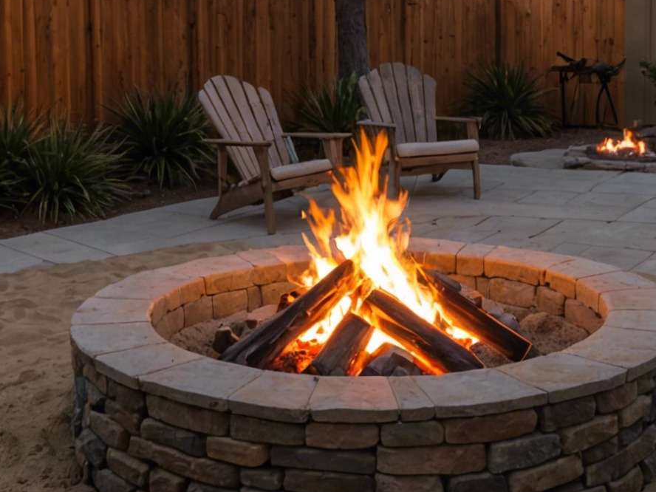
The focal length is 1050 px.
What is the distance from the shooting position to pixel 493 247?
3.98m

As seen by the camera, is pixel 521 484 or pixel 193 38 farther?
pixel 193 38

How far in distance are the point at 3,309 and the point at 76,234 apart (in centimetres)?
156

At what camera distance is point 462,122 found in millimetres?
7439

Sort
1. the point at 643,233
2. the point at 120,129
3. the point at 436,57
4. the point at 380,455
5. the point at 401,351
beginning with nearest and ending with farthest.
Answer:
the point at 380,455
the point at 401,351
the point at 643,233
the point at 120,129
the point at 436,57

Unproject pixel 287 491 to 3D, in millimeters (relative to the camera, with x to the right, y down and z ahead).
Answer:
(-88, 553, 2421)

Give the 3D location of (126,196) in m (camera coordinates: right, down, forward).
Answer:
(-1.34, -0.34, 7.32)

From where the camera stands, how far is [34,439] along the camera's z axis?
3177mm

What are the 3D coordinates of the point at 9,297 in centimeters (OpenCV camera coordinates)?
(-139, 22, 486)

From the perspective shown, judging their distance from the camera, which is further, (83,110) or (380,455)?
(83,110)

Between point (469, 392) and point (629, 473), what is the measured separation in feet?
1.73

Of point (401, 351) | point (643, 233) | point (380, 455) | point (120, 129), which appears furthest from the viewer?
point (120, 129)

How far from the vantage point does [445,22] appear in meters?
11.2

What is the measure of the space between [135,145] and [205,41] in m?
1.34

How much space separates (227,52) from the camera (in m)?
8.83

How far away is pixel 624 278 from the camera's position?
347 cm

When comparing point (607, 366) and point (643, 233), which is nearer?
point (607, 366)

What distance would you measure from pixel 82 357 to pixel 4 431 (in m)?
0.50

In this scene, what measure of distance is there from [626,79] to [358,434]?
371 inches

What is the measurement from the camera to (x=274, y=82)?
9287 mm

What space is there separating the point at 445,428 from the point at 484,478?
15cm

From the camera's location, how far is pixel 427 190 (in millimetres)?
7667

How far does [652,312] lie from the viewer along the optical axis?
120 inches
